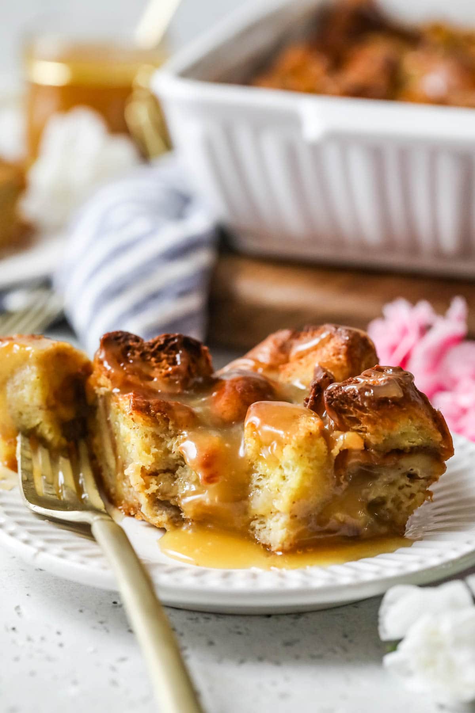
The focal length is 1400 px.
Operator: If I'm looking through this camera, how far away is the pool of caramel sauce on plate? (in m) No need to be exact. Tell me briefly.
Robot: 0.42 m from the camera.
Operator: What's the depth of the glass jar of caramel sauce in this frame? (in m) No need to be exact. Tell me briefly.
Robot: Looks like 0.85 m.
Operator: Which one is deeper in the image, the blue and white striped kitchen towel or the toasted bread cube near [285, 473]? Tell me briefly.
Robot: Farther: the blue and white striped kitchen towel
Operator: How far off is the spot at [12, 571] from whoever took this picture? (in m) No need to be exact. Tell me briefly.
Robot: That's 0.44 m.
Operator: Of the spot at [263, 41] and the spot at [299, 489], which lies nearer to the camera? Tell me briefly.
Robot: The spot at [299, 489] is in front.
